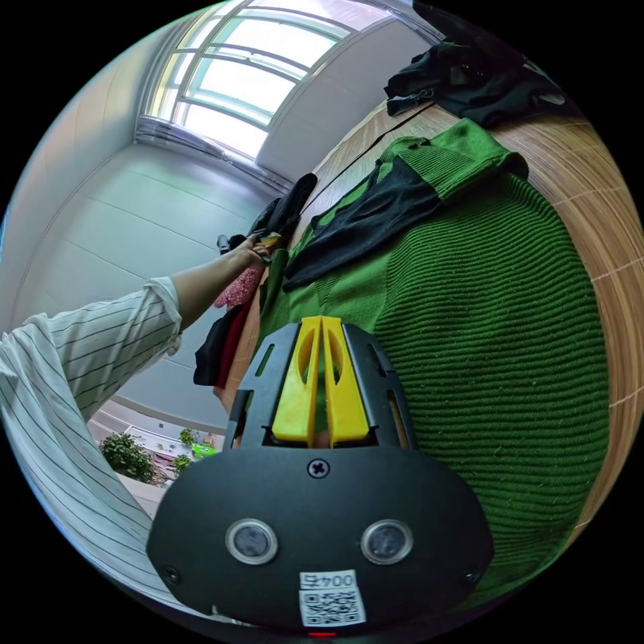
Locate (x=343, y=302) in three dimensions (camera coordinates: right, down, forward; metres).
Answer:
(0.024, -0.033, 0.239)

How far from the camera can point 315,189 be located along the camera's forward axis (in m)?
0.746

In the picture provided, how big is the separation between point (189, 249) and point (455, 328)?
2181mm

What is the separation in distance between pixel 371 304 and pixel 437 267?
79 mm

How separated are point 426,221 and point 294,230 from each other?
647 mm

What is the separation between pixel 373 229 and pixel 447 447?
0.855 ft

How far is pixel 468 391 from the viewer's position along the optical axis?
0.306 feet

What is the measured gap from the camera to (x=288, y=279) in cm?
44.7

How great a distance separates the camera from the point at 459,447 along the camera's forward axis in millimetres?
83

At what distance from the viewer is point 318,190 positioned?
67.7 centimetres

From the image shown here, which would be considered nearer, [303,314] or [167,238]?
[303,314]

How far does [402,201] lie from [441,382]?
216 mm

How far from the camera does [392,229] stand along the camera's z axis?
0.652ft

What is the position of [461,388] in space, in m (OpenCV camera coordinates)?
(0.087, 0.038, 0.097)

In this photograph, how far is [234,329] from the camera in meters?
0.825

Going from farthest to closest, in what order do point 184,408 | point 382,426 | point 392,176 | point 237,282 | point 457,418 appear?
point 184,408
point 237,282
point 392,176
point 457,418
point 382,426

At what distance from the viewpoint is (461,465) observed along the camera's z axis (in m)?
0.077

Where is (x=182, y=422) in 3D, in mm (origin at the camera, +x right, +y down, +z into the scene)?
(-1236, 816, 1226)

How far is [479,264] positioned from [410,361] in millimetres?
94

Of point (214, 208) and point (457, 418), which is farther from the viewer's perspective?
point (214, 208)

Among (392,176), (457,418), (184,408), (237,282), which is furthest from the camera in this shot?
(184,408)

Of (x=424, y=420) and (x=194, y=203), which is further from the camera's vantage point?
(x=194, y=203)

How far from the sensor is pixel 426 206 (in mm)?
159
